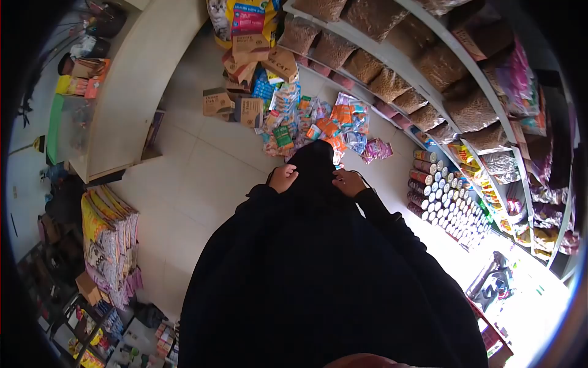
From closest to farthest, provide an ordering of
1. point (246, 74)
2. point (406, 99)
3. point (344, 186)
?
1. point (344, 186)
2. point (406, 99)
3. point (246, 74)

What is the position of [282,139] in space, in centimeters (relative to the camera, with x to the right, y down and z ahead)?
(-7.9, -28.5, 106.3)

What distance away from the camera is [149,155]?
3.488 feet

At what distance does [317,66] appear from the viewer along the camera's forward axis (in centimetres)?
86.0

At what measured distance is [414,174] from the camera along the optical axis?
1143 mm

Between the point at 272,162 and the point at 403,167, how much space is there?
907 millimetres

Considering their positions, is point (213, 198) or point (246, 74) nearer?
point (246, 74)

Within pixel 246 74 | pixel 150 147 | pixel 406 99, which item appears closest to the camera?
pixel 406 99

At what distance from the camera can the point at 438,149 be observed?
0.94m

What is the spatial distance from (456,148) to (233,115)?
4.227ft

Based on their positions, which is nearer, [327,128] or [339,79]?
[339,79]

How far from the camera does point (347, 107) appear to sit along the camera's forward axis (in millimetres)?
1062

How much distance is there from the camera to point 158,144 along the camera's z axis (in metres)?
1.05

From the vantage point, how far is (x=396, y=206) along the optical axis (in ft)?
4.08

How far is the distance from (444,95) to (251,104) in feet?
3.10

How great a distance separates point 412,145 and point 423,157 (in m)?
0.12

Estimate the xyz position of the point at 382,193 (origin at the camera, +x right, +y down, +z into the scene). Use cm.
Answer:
(60.8, 2.5, 124.2)

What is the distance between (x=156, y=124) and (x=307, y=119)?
1.03 m

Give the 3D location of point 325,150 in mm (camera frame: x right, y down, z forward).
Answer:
(158, -220, 1032)

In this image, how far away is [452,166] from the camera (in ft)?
3.25

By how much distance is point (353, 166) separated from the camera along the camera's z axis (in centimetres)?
118.8

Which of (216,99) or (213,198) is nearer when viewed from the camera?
(216,99)

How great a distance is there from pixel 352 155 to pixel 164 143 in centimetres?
127.9
